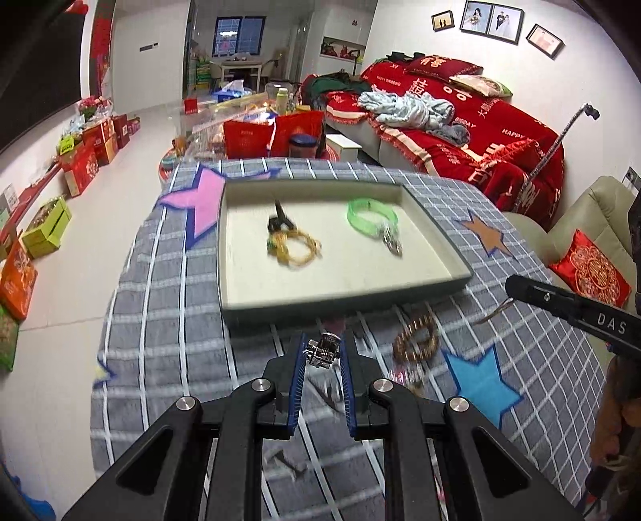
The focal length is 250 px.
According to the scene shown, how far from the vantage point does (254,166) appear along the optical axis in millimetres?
418

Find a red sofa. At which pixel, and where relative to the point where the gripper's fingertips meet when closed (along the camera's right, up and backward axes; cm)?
(494, 126), offset (118.7, 106.5, -104.5)

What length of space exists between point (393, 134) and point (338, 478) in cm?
163.6

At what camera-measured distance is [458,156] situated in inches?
43.37

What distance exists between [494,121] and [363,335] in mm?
1862

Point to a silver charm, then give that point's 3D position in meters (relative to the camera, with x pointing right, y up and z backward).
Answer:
[392, 243], at (0.090, 0.041, -0.315)

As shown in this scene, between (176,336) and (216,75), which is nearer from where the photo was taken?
(176,336)

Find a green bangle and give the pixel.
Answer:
(371,215)

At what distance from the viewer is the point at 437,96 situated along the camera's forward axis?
4.971 feet

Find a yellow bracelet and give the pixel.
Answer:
(299, 249)

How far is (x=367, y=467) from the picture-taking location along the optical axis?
147mm

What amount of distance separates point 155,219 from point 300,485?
1.164 feet

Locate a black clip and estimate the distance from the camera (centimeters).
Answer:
(281, 219), 28.8 centimeters

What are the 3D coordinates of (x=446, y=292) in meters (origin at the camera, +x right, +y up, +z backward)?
(0.149, -0.022, -0.275)

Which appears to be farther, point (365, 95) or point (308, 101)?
point (308, 101)

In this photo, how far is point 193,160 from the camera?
674mm

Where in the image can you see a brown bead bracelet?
[417,341]

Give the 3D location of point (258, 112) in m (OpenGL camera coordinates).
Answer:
(-0.264, 0.663, -0.827)

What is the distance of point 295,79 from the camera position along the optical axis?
417.6 cm

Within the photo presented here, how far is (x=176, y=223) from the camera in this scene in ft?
0.94

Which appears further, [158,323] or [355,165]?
[355,165]

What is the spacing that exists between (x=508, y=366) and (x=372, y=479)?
0.21 m

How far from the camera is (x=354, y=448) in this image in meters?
0.16
